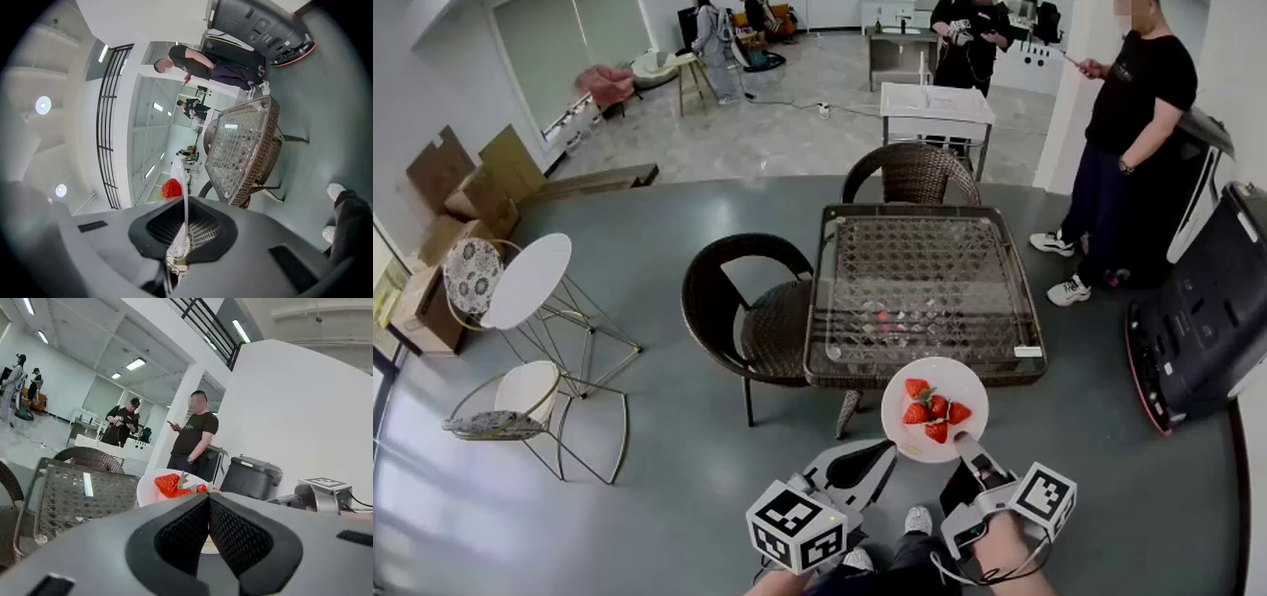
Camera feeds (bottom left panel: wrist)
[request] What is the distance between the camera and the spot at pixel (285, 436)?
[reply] about 71.8 inches
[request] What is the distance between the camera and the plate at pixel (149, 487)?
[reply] about 6.9 inches
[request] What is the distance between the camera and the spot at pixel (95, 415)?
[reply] about 203.5 inches
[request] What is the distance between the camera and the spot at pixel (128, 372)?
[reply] about 172.0 inches
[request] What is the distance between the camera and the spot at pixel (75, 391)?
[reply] about 180.5 inches
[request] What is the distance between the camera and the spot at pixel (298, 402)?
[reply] about 68.4 inches
